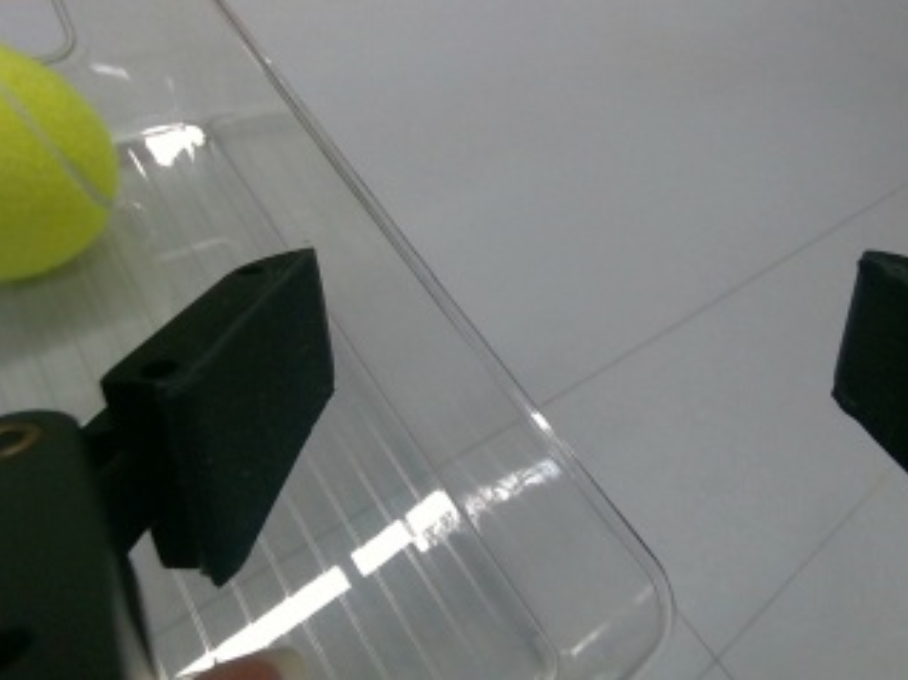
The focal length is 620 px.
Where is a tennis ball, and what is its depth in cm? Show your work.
Position in the image: (18, 158)
Edges: (29, 58), (29, 275)
Apparent span = 275 - 58 = 217 px
Actual span ~ 6.0 cm
Distance from the camera = focal length * actual span / apparent span = 620 * 6.0 / 217 = 17.1 cm
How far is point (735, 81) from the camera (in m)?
0.376
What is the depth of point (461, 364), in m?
0.213
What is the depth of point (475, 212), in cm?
25.9
